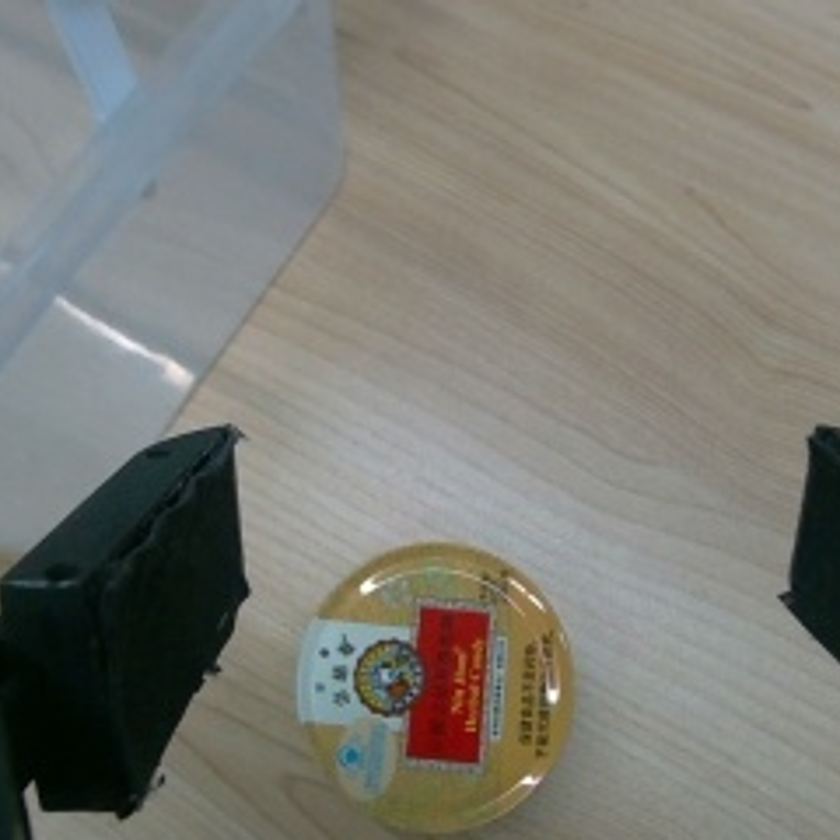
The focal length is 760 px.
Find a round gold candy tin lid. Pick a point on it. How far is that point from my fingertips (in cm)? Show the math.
Where the fingertips would meet: pixel (513, 478), depth ≈ 11.2 cm
Round gold candy tin lid: pixel (435, 659), depth ≈ 18.9 cm
Forward = object depth - fingertip depth = 18.9 - 11.2 = 7.7 cm
Right of the fingertips ≈ -1.3 cm
Down from the fingertips ≈ 5.1 cm
Distance = √(forward² + right² + down²) = √(7.7² + (-1.3)² + 5.1²) = 9.3 cm
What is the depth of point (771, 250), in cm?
25.8
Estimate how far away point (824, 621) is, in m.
0.091
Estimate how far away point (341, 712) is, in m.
0.184
